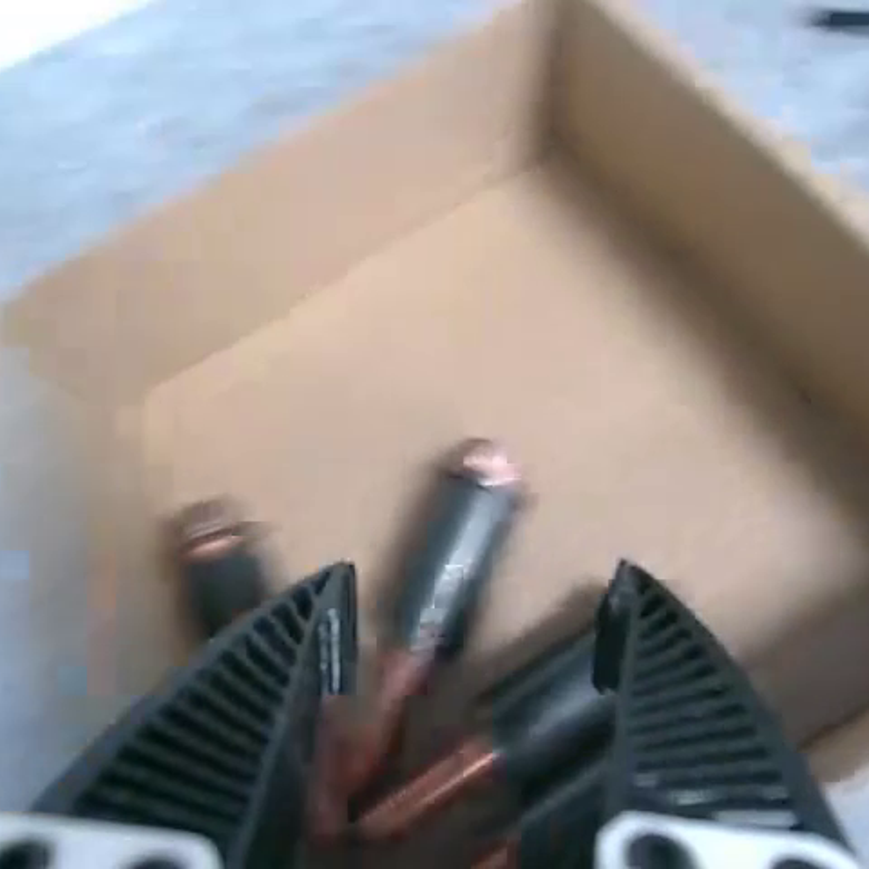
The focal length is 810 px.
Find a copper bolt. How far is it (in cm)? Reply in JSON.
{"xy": [467, 764], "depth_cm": 15.6}
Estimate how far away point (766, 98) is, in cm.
21.6
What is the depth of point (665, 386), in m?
0.188
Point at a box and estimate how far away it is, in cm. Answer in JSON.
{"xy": [544, 248], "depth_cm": 21.0}
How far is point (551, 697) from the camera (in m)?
0.155
